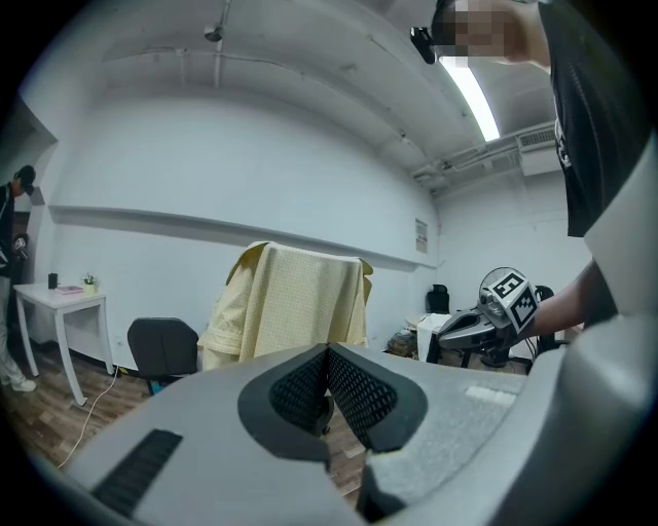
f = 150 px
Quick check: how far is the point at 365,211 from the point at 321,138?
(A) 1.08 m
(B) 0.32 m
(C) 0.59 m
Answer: (A)
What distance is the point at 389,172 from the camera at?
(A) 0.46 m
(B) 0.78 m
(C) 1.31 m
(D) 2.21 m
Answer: (D)
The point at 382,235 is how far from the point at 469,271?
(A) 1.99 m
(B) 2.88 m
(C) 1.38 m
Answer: (A)
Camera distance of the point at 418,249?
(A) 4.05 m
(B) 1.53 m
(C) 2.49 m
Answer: (C)
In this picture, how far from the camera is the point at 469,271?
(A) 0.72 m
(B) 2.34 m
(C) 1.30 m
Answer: (B)
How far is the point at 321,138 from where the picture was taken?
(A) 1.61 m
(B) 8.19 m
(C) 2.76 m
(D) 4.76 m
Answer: (A)
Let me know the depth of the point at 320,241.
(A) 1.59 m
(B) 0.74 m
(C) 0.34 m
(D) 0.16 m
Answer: (A)
